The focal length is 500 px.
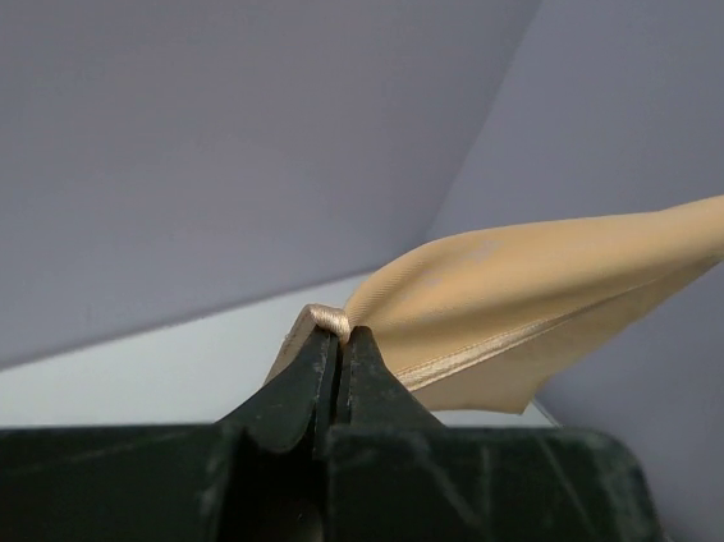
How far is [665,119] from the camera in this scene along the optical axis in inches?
28.03

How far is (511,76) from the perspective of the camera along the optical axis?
0.886 m

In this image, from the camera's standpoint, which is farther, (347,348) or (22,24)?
(22,24)

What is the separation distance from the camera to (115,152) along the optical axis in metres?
0.559

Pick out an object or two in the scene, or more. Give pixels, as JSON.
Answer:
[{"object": "cloth", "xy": [527, 302]}]

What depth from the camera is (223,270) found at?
0.787 meters

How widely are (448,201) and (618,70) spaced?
39.1cm

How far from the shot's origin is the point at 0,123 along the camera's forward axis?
47.2cm

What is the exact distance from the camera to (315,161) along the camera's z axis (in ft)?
2.473

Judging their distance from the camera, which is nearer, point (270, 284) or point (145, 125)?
point (145, 125)

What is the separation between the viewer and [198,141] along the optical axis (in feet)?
2.011

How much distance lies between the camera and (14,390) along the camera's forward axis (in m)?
0.636

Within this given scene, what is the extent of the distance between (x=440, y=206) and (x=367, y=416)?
1001 mm

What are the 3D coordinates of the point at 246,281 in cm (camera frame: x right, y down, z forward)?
(-19.3, 1.8, 83.7)

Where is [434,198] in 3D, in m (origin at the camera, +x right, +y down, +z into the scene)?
(0.147, -0.146, 1.018)

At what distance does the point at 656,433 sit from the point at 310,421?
895 mm

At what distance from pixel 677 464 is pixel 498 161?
58.8 centimetres

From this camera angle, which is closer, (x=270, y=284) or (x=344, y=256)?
(x=270, y=284)
